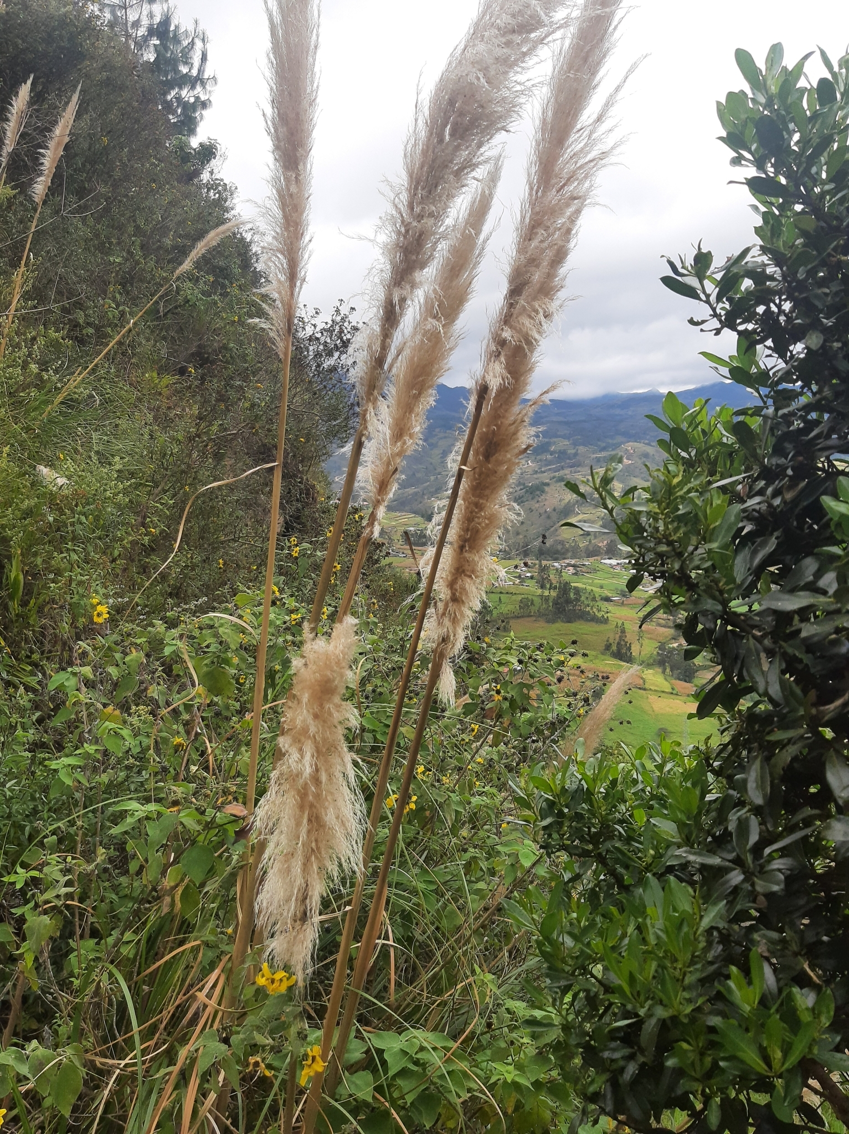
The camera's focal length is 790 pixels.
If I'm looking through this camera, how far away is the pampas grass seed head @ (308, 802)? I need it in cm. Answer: 117.6cm
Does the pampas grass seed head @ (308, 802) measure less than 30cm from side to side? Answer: yes
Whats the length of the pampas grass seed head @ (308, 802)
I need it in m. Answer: 0.530m
